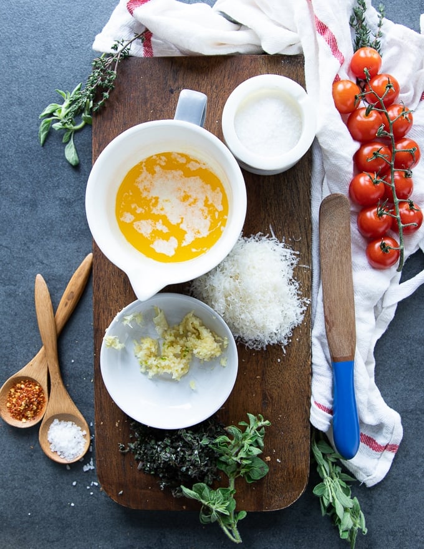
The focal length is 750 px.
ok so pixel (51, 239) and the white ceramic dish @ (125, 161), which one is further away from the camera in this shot Pixel (51, 239) is farther.
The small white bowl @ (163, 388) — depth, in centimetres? About 68.0 cm.
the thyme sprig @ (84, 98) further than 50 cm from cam Yes.
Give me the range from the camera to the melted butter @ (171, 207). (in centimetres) Somewhere near 63.8 cm.
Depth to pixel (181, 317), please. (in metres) Roughly 0.676 m.
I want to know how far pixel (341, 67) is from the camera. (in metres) It's roughly 0.686 m from the lens.
